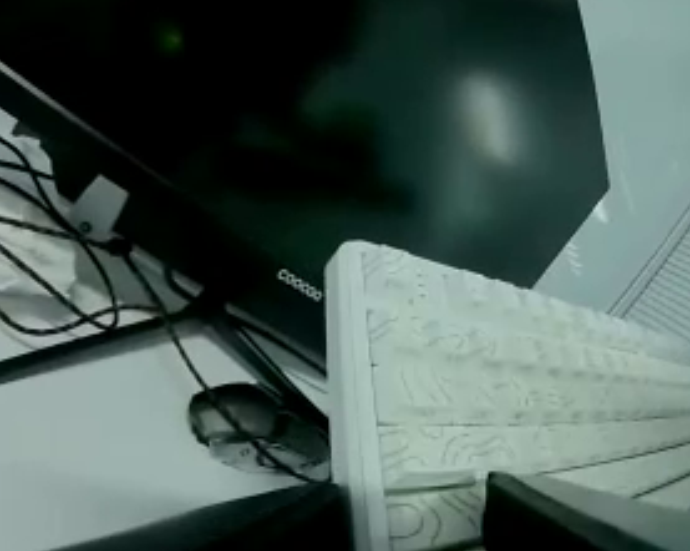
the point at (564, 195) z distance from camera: 40.1 centimeters
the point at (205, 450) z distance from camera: 23.2 centimeters
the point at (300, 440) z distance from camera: 26.7 centimeters
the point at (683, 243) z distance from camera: 75.1 centimeters
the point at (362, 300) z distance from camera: 11.7 centimeters
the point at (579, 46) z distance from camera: 29.4 centimeters
